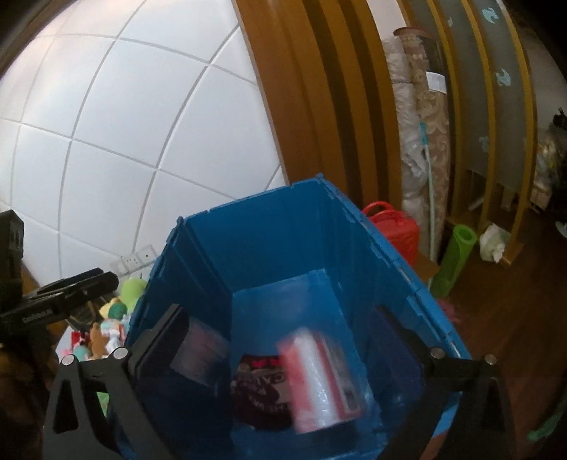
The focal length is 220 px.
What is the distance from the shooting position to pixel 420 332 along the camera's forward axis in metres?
0.19

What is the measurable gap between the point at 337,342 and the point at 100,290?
0.50m

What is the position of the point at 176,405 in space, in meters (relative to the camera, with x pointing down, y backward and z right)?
(0.284, -0.240, -0.175)

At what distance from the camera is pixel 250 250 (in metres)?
0.65

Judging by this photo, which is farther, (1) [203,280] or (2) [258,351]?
(1) [203,280]

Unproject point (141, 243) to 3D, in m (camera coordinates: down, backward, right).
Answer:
(0.051, -0.788, -0.597)

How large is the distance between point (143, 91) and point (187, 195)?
1.489 ft

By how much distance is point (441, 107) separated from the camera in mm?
694

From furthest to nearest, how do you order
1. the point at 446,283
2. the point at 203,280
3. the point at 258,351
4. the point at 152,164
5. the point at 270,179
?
the point at 446,283 → the point at 270,179 → the point at 152,164 → the point at 203,280 → the point at 258,351

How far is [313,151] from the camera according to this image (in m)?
0.73

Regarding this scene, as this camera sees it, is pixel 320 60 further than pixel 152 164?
No

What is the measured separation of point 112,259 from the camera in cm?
76.2

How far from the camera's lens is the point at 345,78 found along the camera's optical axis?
0.59 m

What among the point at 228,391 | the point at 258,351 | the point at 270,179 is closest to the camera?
the point at 228,391

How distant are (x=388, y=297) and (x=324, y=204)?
0.32 metres

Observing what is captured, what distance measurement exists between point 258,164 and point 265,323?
0.56 m

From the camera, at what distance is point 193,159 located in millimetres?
726

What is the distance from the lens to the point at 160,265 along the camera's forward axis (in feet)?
1.28

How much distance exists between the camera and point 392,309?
259mm

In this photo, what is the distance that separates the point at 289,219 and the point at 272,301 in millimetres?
252

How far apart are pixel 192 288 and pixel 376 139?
0.79m

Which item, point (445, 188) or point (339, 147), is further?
point (445, 188)

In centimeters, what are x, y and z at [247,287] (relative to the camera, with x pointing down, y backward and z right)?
(18.9, -70.5, -12.1)
